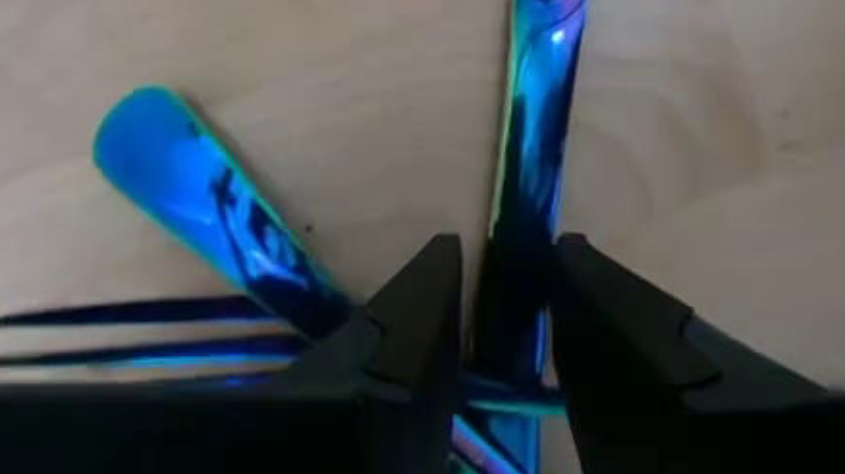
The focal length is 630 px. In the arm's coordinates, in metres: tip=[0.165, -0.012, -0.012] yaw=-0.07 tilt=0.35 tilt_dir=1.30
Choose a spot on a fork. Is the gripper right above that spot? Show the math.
Fork: at (213, 210)
Where the gripper would land: (503, 252)
Gap right in the picture ~ -0.048 m
Gap up in the picture ~ 0.008 m
Picture right, in the arm's axes = (cos(yaw), sin(yaw)) = (cos(-0.07), sin(-0.07)) = (0.998, -0.070)
Picture up, in the arm's axes = (-sin(yaw), cos(yaw)) = (0.070, 0.998)
Move = gap right * picture right + gap up * picture up = -0.048 * (0.998, -0.070) + 0.008 * (0.070, 0.998) = (-0.047, 0.011) m
Goal = tip + move = (0.165, -0.012) + (-0.047, 0.011) = (0.118, -0.001) m
Distance to move = sqrt((-0.047)**2 + 0.011**2) = 0.048 m
Lined up (within 0.02 m)? 0.048 >= 0.02, so no
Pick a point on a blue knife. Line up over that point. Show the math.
Blue knife: at (537, 87)
Where the gripper would land: (503, 252)
Gap right in the picture ~ 0.005 m
Gap up in the picture ~ 0.028 m
Picture right, in the arm's axes = (cos(yaw), sin(yaw)) = (cos(-0.07), sin(-0.07)) = (0.998, -0.070)
Picture up, in the arm's axes = (-sin(yaw), cos(yaw)) = (0.070, 0.998)
Move = gap right * picture right + gap up * picture up = 0.005 * (0.998, -0.070) + 0.028 * (0.070, 0.998) = (0.007, 0.028) m
Goal = tip + move = (0.165, -0.012) + (0.007, 0.028) = (0.172, 0.016) m
Distance to move = sqrt(0.007**2 + 0.028**2) = 0.029 m
Lined up before moving (within 0.02 m)? 0.029 >= 0.02, so no
